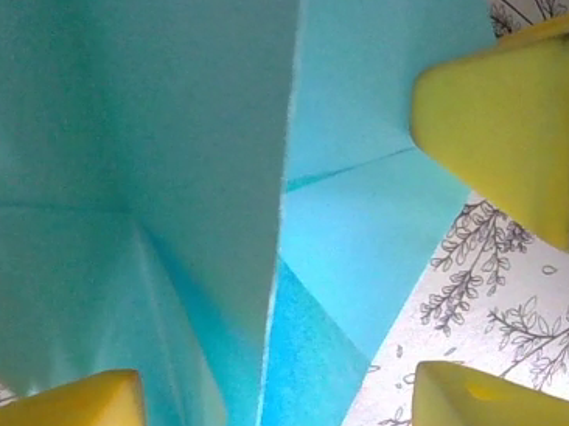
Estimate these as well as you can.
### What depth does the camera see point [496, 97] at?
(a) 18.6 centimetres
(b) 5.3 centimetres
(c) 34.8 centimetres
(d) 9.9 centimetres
(d)

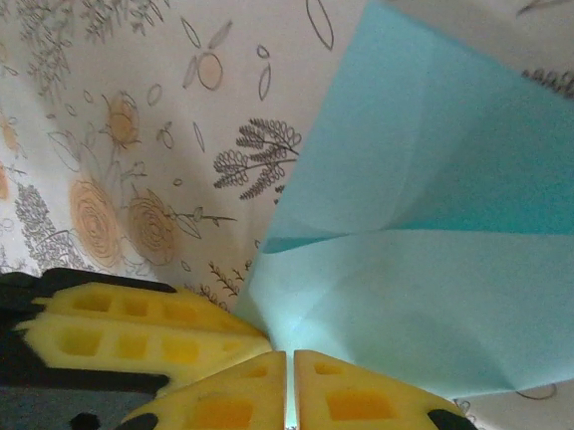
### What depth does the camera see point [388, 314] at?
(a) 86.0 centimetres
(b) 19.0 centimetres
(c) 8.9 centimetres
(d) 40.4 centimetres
(c)

